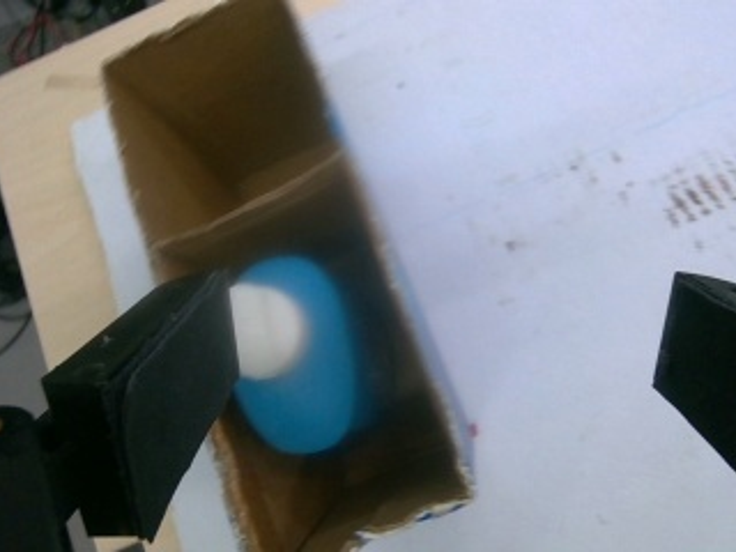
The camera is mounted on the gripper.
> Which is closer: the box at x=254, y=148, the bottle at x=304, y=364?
bottle
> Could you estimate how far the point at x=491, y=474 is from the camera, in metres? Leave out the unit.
0.340
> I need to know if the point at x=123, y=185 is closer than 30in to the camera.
Yes.
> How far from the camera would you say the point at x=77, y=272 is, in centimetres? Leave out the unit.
43.8
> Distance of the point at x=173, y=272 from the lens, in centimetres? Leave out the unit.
23.3
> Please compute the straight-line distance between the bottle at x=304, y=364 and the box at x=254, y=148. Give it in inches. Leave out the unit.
8.7
